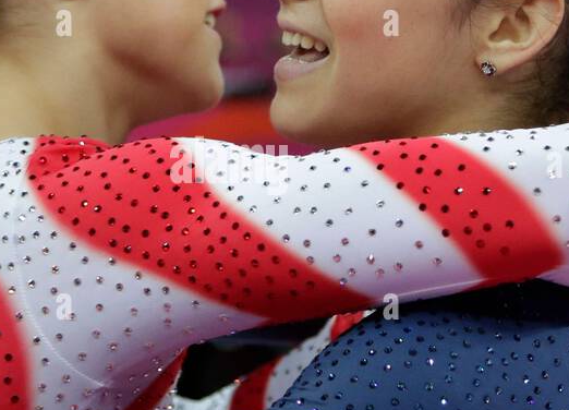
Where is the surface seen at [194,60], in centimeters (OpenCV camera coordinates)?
(-9, -15, 140)

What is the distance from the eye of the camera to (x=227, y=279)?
96 cm

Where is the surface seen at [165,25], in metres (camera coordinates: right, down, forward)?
(-0.12, -0.18, 1.36)

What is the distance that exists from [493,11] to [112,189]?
0.39 meters

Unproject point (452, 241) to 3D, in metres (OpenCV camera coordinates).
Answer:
(0.12, 0.03, 0.95)

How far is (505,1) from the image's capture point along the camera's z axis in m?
1.19

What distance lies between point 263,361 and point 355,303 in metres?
1.16

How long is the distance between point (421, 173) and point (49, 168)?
0.98ft

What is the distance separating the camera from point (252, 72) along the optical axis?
27.2 ft

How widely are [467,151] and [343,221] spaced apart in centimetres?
10

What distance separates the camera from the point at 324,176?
975 mm

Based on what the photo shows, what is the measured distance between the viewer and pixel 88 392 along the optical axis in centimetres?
108

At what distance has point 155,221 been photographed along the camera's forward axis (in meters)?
0.98

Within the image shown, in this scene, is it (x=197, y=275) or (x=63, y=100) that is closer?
(x=197, y=275)

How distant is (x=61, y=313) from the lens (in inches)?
40.3

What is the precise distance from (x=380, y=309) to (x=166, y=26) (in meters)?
0.43

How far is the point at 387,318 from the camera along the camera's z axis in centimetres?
104

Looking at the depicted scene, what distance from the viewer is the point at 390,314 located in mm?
1043

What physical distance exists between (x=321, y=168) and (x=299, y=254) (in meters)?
0.07

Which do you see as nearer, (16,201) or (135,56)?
(16,201)

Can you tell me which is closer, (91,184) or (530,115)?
(91,184)
